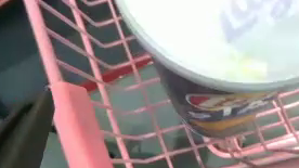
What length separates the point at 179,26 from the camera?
7.6 centimetres

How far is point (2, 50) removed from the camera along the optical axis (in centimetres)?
93.5

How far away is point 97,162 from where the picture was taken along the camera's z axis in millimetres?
181

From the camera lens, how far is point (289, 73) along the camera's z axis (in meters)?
0.075

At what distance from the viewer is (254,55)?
0.075 meters

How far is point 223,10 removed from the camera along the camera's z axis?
0.246 feet

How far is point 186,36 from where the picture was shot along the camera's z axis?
76mm

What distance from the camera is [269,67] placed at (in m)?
0.075
